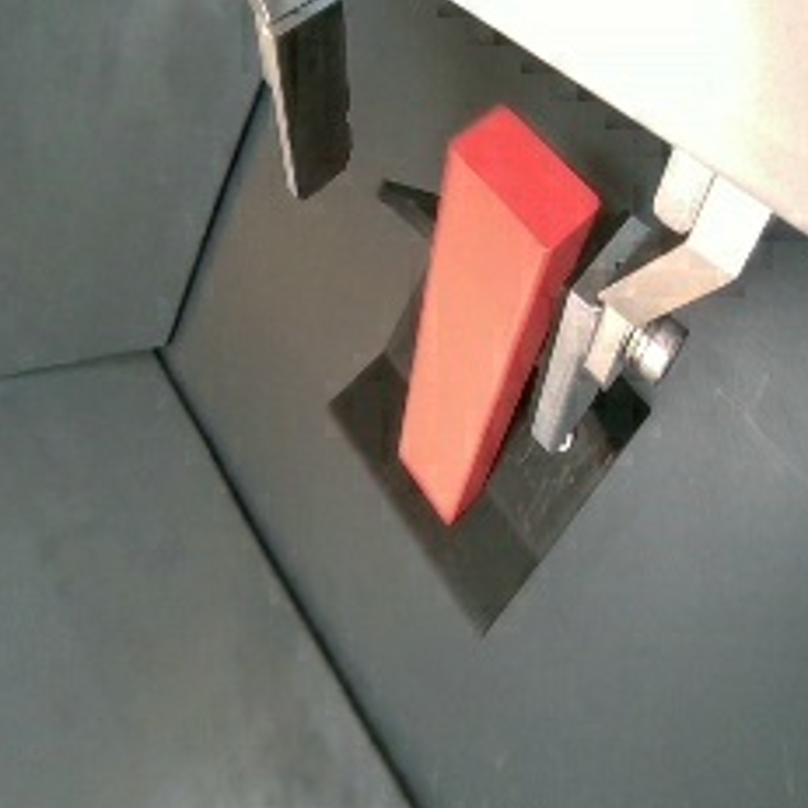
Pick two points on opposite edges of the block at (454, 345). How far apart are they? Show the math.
Physical size ≈ 14.7 cm
Endpoints: (406, 465), (538, 141)
Apparent size = √((538 − 406)² + (465 − 141)²) = 350 px
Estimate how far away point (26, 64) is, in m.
0.336
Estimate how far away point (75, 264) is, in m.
0.395
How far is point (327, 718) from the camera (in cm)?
34.2
